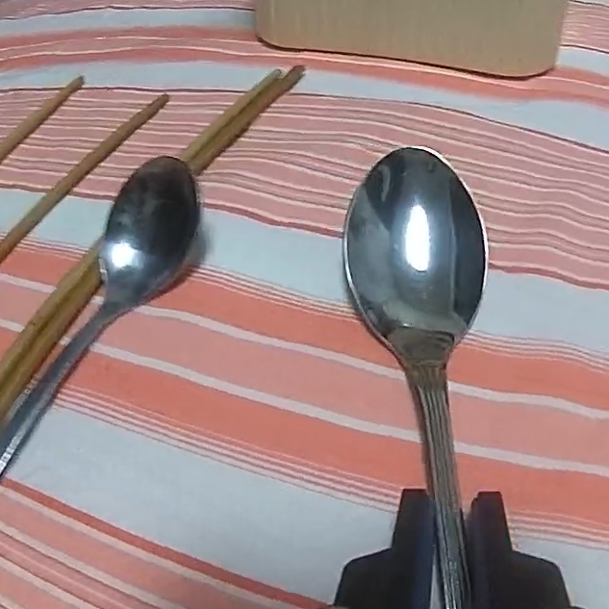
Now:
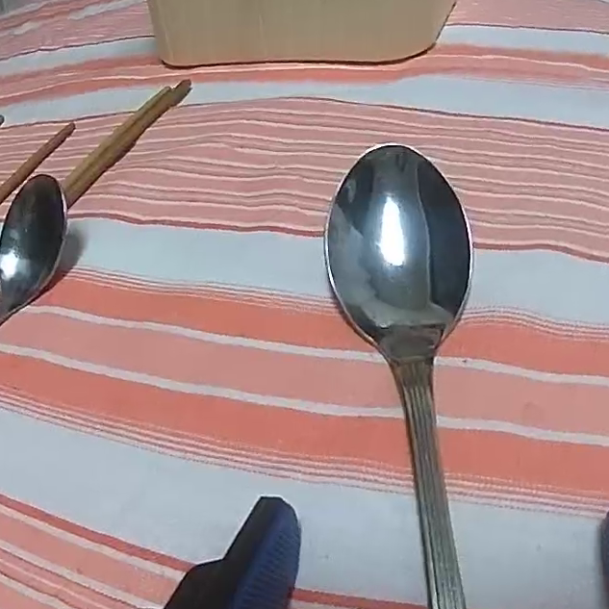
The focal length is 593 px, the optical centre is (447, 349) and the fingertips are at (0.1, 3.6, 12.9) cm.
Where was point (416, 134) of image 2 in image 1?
[560, 165]
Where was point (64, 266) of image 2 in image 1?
[192, 264]
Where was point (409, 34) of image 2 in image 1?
[535, 52]
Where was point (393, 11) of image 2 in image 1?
[524, 26]
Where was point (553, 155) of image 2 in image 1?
out of view
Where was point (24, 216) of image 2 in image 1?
[144, 201]
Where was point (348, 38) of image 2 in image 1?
[474, 47]
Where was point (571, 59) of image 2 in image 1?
out of view
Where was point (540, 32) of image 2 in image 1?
out of view
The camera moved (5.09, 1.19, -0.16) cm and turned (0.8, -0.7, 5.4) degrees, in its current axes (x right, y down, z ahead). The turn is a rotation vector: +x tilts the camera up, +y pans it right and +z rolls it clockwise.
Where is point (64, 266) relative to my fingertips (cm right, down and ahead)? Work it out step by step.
Match in image 1: (192, 264)
Lens distortion: too large to triangulate
Estimated depth ≈ 17.1 cm
Right of the camera ≈ -13.1 cm
Down from the camera ≈ -2.9 cm
Offset = (right, down, depth) - fingertips = (-13.1, -2.9, 17.1) - (0.1, 3.6, 12.9) = (-13.2, -6.5, 4.2) cm
Between the fingers? no
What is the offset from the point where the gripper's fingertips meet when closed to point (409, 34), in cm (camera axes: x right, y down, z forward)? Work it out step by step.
Match in image 1: (535, 52)
Lens distortion: too large to triangulate
Estimated depth ≈ 25.7 cm
Right of the camera ≈ -1.8 cm
Down from the camera ≈ -15.2 cm
Offset = (right, down, depth) - fingertips = (-1.8, -15.2, 25.7) - (0.1, 3.6, 12.9) = (-1.9, -18.8, 12.8) cm
Between the fingers? no
